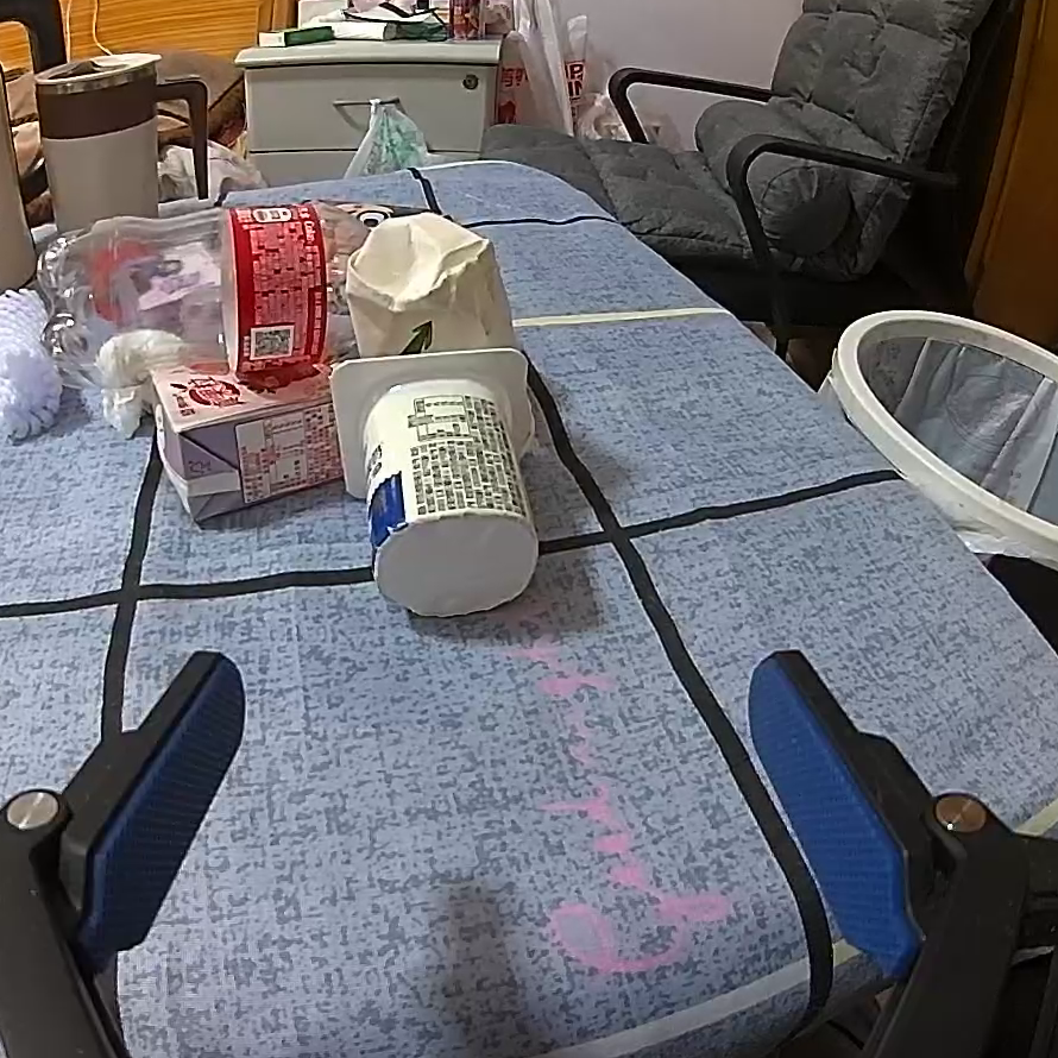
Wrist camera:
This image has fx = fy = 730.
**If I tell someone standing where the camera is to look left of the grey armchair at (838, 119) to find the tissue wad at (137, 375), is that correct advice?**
yes

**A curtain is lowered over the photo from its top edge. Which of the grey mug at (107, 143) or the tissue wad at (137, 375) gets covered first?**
the grey mug

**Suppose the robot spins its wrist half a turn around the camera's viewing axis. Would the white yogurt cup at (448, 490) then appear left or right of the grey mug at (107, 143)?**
left

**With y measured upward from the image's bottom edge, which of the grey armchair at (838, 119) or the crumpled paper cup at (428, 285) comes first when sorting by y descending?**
the grey armchair

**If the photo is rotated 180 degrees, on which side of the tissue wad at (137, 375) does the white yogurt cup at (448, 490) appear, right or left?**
left

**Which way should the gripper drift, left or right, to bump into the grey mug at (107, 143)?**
left

